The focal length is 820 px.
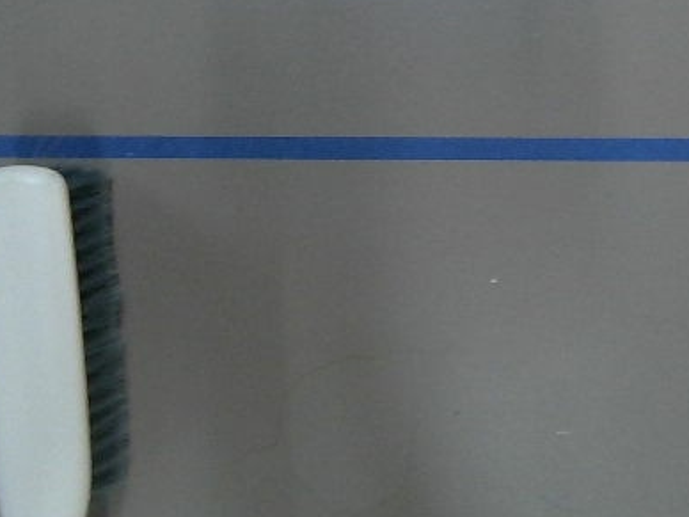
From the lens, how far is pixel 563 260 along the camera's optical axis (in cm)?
35.2

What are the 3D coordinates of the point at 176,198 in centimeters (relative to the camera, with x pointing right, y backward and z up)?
(-7.4, -37.1, 2.7)

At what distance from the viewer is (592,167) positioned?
0.348 meters

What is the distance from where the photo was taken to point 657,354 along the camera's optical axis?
349mm

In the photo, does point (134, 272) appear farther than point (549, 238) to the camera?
Yes

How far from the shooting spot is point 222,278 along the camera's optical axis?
371mm

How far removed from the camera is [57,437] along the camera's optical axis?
0.347 metres

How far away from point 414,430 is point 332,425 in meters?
0.036

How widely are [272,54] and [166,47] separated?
0.048 meters

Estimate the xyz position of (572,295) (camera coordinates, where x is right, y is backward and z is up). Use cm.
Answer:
(9.9, -35.2, -1.6)

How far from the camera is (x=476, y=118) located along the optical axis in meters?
0.352

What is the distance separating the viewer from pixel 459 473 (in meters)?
0.363

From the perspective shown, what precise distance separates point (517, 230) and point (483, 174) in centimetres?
2.8

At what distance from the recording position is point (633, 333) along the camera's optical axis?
35.0cm

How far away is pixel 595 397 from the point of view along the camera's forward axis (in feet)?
1.160

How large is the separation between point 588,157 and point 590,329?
0.246ft

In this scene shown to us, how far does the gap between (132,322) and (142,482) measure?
0.072 m

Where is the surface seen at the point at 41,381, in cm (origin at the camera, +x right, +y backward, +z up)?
(-12.2, -34.5, -5.0)

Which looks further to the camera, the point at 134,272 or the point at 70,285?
the point at 134,272

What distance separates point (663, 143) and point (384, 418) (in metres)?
0.171
